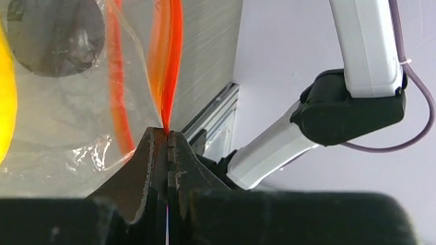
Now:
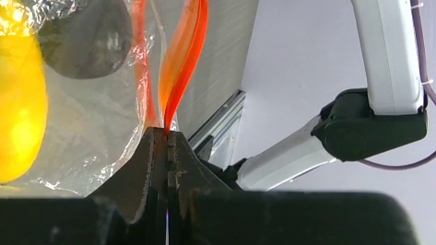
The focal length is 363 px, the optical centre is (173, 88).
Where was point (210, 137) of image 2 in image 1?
[203, 131]
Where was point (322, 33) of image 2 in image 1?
[310, 19]
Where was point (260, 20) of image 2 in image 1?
[248, 10]
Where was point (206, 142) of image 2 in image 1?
[199, 136]
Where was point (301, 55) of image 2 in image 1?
[292, 43]
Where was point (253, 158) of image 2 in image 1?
[242, 150]
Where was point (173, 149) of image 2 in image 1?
on the gripper
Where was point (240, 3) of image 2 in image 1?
out of view
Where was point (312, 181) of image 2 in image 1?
[311, 172]
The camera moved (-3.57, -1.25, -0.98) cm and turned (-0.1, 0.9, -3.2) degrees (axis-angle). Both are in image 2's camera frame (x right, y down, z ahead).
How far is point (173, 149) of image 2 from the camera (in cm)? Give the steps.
Match in image 1: it moves with the camera, so can't triangulate
Depth ≈ 11.4 cm
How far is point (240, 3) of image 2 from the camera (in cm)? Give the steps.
Match in image 1: out of view, so can't triangulate
Depth ≈ 69.9 cm
